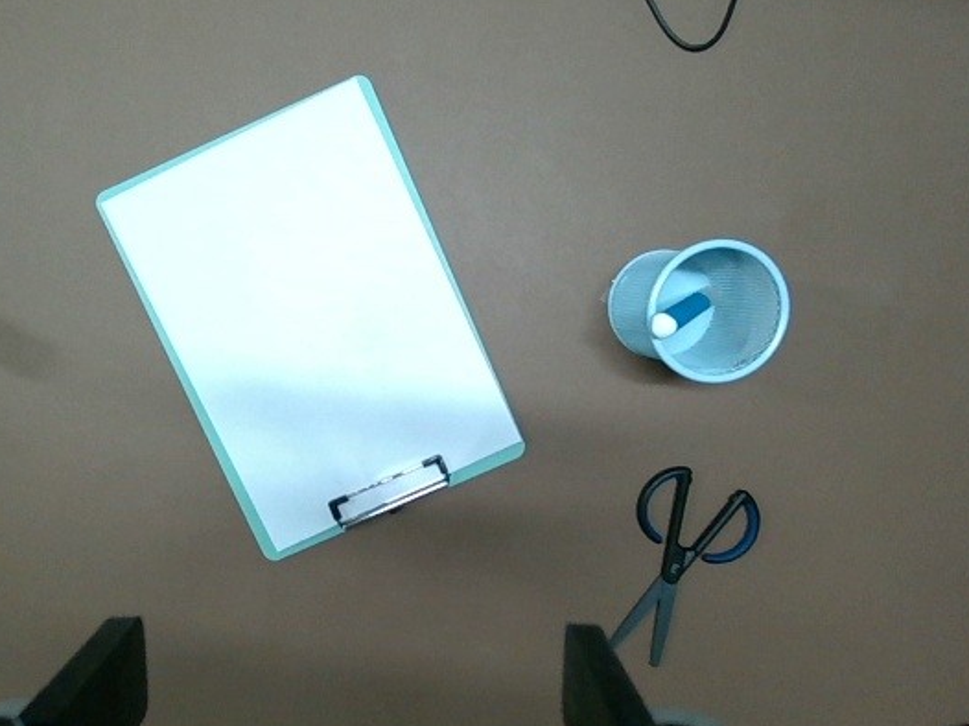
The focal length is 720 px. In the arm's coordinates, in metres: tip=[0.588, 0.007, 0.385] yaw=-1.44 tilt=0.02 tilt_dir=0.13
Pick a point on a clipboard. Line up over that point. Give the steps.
Clipboard: pixel (282, 257)
Spot straight below the gripper: (389, 412)
Error right in the picture ≈ -0.077 m
Error up in the picture ≈ 0.119 m
Picture right, in the arm's axes = (cos(yaw), sin(yaw)) = (cos(-1.44), sin(-1.44)) = (0.130, -0.991)
Picture up, in the arm's axes = (-sin(yaw), cos(yaw)) = (0.991, 0.130)
Move = error right × picture right + error up × picture up = -0.077 × (0.130, -0.991) + 0.119 × (0.991, 0.130) = (0.108, 0.092) m
Goal = tip + move = (0.588, 0.007) + (0.108, 0.092) = (0.696, 0.099) m
Distance to move = √(0.108² + 0.092²) = 0.142 m
Lined up to begin with (within 0.02 m)? 0.142 ≥ 0.02, so no
